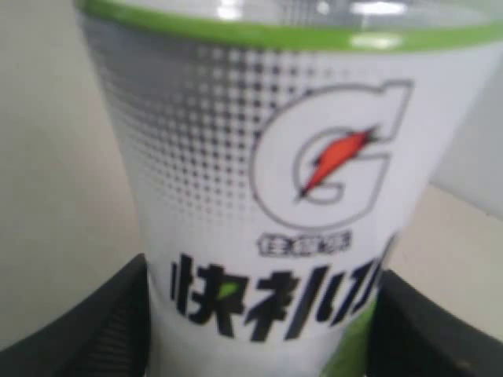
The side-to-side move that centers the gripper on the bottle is 3 millimeters to the right.
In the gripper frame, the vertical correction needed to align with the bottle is 60 millimeters up.
